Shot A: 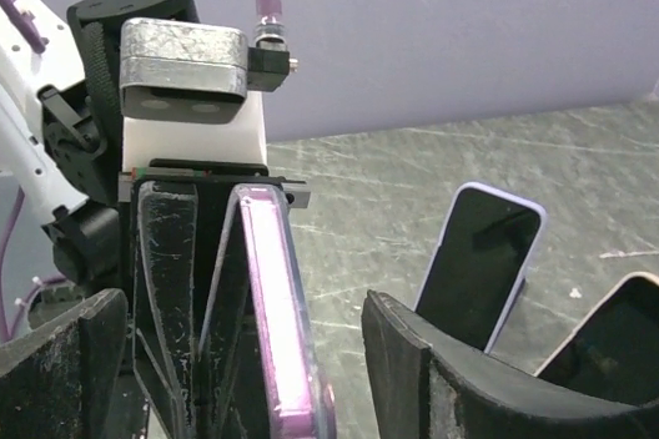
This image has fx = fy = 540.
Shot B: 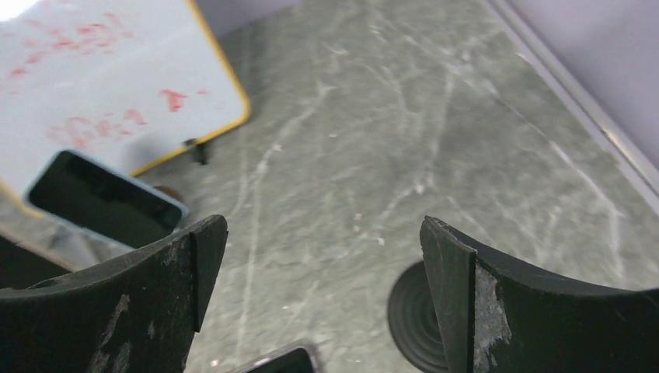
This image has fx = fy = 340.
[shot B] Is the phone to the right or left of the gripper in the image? Left.
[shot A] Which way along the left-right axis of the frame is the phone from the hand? Right.
